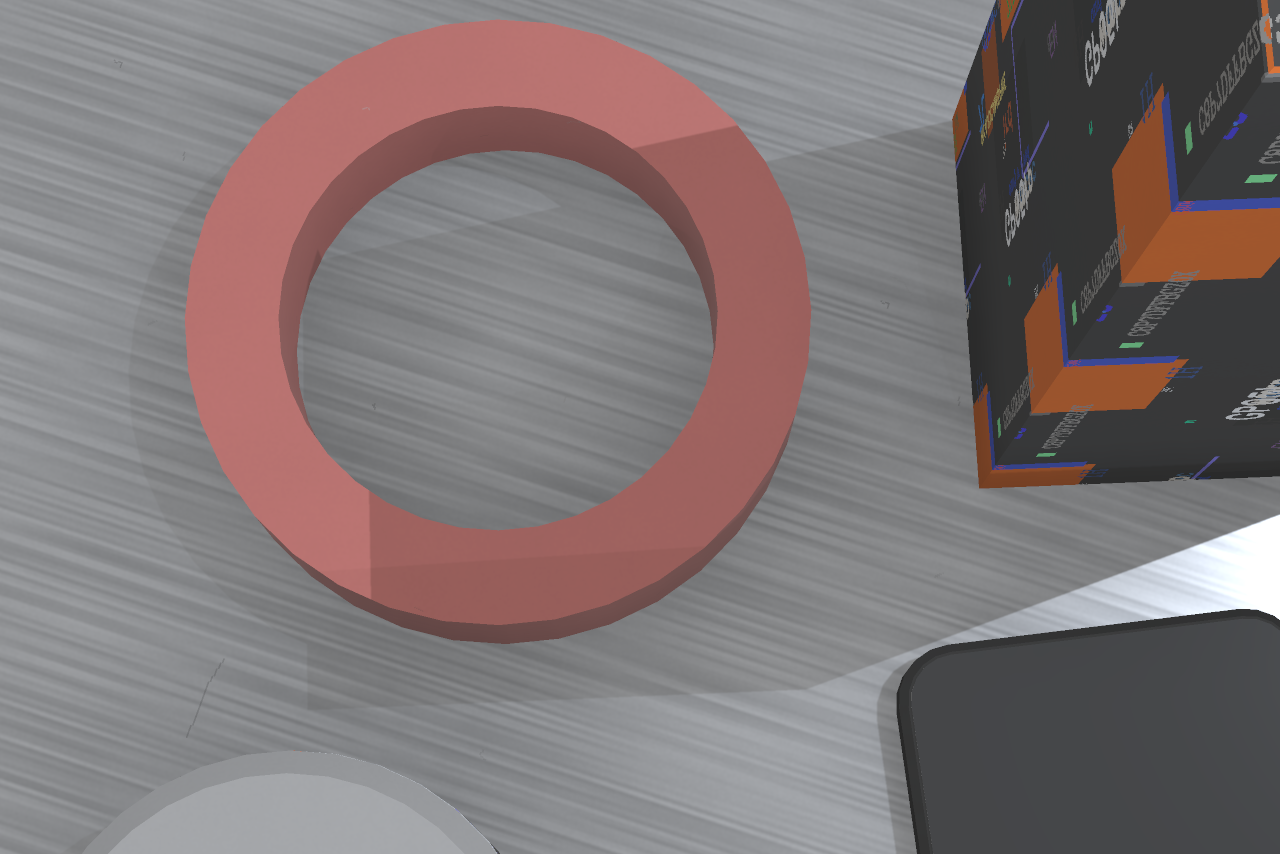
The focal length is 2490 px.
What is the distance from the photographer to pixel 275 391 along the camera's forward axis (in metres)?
0.428

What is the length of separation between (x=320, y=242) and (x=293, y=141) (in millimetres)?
22

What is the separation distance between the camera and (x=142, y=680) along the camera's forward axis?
441 mm

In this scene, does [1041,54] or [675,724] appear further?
[675,724]

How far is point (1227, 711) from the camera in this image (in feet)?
1.417

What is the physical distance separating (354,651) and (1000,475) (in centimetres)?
11.8

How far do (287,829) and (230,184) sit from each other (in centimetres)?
11.4

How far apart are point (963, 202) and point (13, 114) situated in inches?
6.96

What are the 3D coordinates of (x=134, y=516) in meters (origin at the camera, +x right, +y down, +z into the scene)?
(-0.091, 0.016, 0.447)

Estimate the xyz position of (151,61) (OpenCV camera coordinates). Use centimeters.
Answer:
(-9.1, -6.8, 46.6)

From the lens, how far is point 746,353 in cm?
42.9

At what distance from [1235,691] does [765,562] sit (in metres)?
0.085

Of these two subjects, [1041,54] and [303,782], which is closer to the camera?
[1041,54]

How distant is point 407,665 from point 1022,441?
11.6cm

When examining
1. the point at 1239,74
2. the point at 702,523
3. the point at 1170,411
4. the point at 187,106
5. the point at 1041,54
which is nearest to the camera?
the point at 1239,74

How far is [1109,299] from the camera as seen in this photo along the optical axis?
32.5 centimetres

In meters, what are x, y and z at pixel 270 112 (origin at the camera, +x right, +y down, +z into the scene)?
(-0.069, -0.059, 0.464)

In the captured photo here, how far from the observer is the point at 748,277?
0.432 meters

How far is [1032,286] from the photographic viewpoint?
38.3 cm

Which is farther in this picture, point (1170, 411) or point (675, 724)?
point (675, 724)

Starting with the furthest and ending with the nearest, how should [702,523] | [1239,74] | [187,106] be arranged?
1. [187,106]
2. [702,523]
3. [1239,74]

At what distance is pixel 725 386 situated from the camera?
0.428m

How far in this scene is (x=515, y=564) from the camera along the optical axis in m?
0.421
